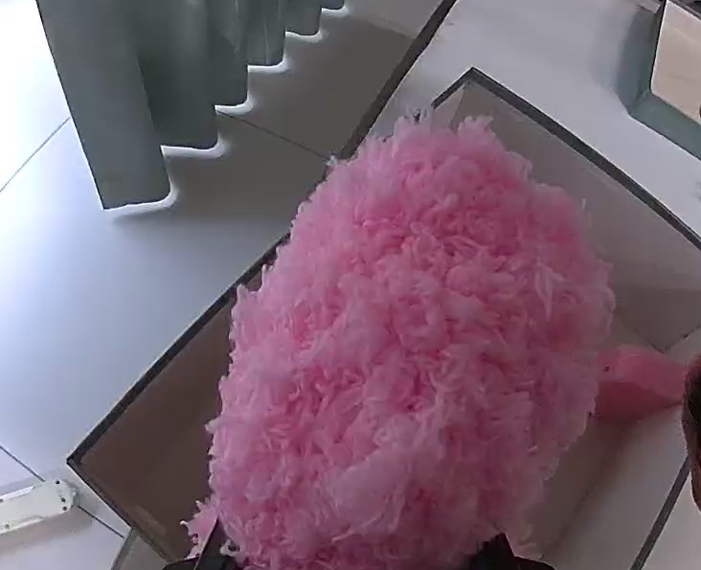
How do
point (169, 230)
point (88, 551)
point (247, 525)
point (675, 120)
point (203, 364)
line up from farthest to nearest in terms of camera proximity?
point (169, 230), point (88, 551), point (675, 120), point (203, 364), point (247, 525)

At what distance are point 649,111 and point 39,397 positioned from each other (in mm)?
891

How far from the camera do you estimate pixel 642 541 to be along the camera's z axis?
20.6 centimetres

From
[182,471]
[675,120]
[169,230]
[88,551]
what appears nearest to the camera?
[182,471]

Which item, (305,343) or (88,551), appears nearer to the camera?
(305,343)

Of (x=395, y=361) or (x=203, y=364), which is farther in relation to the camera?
(x=203, y=364)

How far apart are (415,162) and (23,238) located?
1.04 metres

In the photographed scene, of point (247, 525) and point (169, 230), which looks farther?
point (169, 230)

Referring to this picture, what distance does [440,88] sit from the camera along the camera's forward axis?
439mm

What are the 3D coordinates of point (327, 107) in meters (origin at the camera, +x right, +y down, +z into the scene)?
(-0.046, -0.361, 1.163)

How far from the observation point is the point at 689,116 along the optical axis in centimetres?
43.0

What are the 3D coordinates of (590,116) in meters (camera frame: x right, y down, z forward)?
(0.199, -0.146, 0.454)

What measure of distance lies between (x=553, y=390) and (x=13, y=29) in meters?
1.59

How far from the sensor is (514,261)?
3.55 inches

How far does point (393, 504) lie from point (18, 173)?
45.95 inches

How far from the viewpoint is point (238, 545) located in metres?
0.09

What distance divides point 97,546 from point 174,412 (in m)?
0.64

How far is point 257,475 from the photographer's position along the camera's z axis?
8.5 cm

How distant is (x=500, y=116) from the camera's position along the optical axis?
31.9cm

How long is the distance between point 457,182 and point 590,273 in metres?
0.03

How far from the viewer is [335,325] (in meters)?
0.09

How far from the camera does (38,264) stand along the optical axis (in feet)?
3.04

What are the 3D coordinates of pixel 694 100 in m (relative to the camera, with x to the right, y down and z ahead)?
(0.331, -0.191, 0.488)
